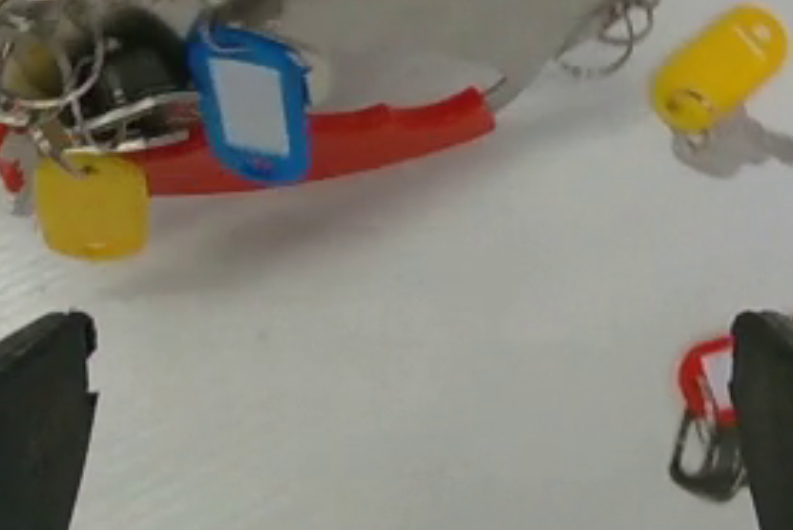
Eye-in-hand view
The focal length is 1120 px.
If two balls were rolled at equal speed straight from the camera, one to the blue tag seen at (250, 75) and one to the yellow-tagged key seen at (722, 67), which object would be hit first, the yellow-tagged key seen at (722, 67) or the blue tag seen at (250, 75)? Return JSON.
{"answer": "the blue tag"}
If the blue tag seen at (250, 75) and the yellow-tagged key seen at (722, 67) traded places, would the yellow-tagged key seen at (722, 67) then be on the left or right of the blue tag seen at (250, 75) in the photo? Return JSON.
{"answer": "left"}
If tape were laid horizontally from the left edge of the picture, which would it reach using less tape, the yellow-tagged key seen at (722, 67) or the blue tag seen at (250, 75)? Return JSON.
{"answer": "the blue tag"}
